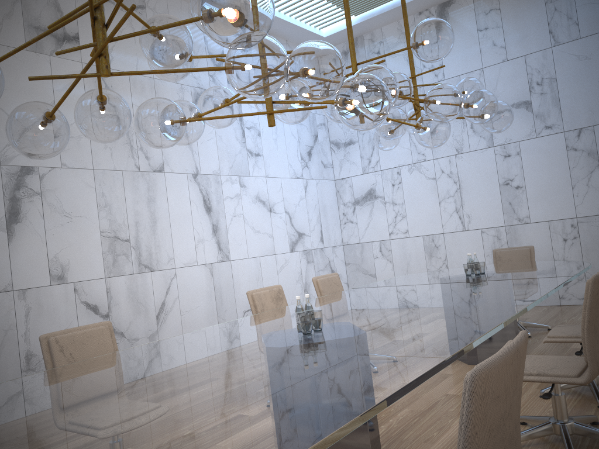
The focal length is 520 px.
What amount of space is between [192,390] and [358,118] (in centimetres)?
144

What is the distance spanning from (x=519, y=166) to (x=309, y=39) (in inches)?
167

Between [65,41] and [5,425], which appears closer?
[5,425]

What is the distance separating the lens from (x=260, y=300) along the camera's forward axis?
469 centimetres

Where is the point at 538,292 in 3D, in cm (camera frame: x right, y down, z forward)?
(159, 45, 346)

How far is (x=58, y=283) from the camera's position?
5451 millimetres

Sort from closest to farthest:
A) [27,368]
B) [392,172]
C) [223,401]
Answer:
[223,401], [27,368], [392,172]

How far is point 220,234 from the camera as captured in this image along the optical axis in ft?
24.2

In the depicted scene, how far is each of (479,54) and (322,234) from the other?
12.9 feet

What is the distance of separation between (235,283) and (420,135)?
4237 mm

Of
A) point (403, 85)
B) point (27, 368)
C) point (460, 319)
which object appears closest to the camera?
point (460, 319)

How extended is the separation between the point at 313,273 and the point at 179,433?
7.49 metres

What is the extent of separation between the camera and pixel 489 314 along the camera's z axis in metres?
2.87

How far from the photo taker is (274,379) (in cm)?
202

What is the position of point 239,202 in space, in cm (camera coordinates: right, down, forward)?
(-90, -33, 777)

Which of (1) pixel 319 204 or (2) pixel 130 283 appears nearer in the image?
(2) pixel 130 283

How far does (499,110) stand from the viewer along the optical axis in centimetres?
432

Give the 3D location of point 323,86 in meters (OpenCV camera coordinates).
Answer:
(0.11, -0.63, 2.35)

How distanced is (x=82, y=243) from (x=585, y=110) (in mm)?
6861

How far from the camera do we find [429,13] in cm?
862

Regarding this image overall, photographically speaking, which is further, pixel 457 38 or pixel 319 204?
pixel 319 204

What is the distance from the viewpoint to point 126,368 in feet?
8.58

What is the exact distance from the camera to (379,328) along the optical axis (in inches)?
112
